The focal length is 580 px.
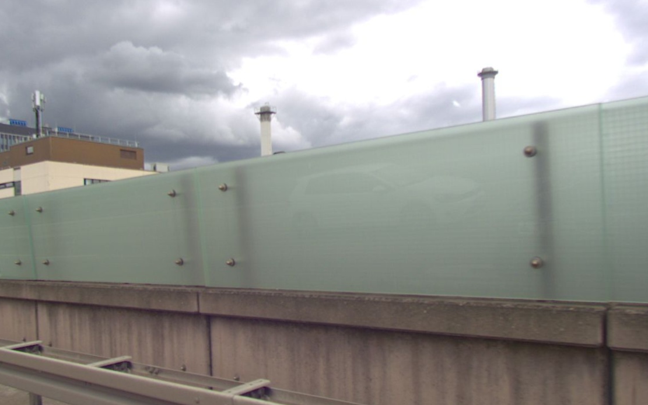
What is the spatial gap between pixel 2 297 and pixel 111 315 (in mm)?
2428

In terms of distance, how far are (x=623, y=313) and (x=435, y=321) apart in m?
0.97

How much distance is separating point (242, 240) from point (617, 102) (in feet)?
8.97

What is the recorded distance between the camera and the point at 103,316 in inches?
226

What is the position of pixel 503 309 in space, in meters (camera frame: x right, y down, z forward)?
(0.99, 0.59, 3.38)

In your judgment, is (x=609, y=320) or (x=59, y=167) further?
(x=59, y=167)

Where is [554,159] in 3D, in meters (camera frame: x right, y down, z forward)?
(1.23, -0.22, 3.37)

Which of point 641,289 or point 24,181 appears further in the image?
point 24,181

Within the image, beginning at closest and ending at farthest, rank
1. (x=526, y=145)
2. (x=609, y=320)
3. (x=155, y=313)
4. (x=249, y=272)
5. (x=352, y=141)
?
(x=609, y=320)
(x=526, y=145)
(x=352, y=141)
(x=249, y=272)
(x=155, y=313)

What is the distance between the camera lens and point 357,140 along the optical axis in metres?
3.99

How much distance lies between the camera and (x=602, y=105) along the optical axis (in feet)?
10.8

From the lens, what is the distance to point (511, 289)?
3539mm

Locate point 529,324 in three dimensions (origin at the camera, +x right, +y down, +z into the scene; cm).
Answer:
(110, 65, 327)

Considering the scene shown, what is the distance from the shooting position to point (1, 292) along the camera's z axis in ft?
22.2

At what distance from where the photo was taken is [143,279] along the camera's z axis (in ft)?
17.8

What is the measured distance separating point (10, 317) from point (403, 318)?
5565mm

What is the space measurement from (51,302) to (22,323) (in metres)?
0.81

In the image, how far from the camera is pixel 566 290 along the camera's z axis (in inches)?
132

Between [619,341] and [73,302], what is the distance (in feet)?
16.5

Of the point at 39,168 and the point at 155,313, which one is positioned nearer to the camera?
the point at 155,313

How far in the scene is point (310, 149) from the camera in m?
4.22

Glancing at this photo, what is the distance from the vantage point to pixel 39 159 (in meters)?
75.2

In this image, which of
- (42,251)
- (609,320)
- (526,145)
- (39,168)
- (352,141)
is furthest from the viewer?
(39,168)
